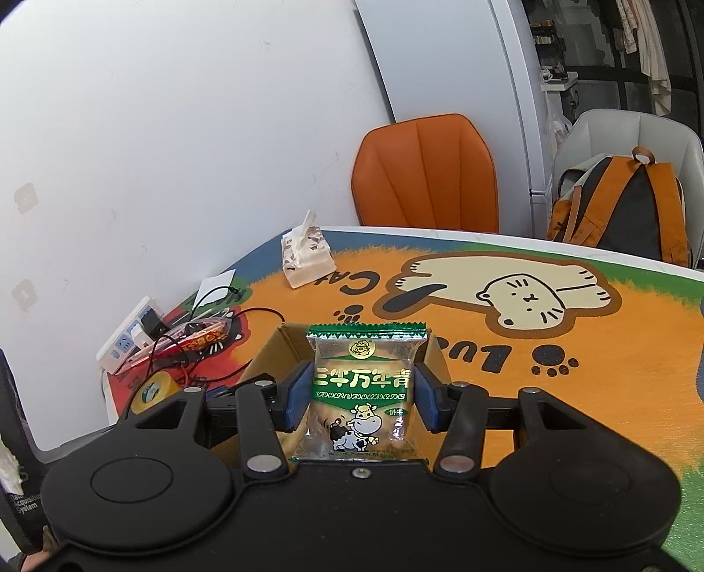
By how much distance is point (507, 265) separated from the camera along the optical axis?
0.466 metres

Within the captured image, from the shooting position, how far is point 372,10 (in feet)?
2.811

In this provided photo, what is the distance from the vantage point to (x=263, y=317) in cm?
54.6

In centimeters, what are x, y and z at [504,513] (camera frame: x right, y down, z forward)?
(2.3, 3.6, 4.1)

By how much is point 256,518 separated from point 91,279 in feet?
2.538

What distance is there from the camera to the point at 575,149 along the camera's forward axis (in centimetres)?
69.5

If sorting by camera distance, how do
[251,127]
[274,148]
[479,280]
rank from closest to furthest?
[479,280] < [251,127] < [274,148]

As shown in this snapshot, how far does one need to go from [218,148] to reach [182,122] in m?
0.124

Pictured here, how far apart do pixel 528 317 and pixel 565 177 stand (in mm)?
581

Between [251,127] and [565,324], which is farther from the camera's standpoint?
[251,127]

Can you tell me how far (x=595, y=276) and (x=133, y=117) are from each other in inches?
37.32

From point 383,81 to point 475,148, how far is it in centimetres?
44.7

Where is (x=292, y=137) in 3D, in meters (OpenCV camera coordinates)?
(-0.203, -0.447, 0.880)

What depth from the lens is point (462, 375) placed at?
333 mm

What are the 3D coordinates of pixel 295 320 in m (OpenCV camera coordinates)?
(-0.104, 0.047, 0.512)

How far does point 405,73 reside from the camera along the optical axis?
38.53 inches

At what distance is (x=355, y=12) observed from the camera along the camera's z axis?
2.990 feet

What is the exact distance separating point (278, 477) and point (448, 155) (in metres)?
1.088

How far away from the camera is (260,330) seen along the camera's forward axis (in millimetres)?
518

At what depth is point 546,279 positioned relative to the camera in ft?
1.345

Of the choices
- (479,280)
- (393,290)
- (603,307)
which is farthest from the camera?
(393,290)

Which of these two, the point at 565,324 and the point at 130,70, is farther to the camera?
the point at 130,70

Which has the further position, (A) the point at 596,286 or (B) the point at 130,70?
(B) the point at 130,70
